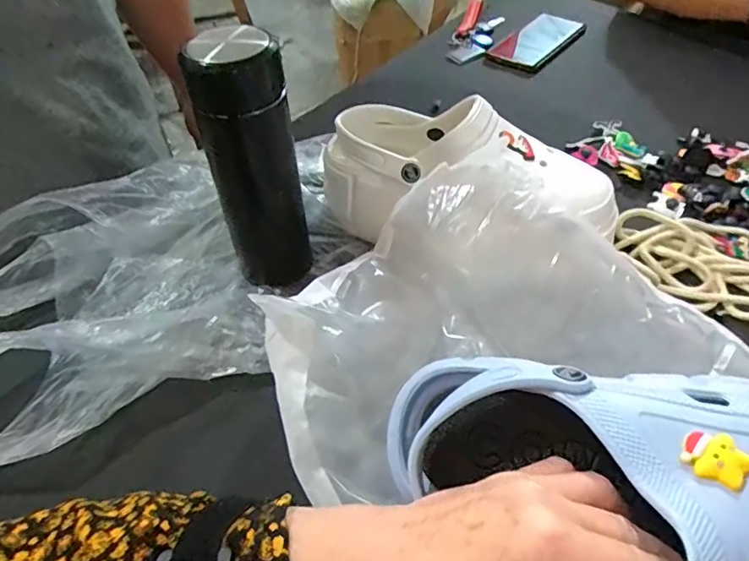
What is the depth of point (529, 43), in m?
0.74
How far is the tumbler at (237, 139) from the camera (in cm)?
41.5
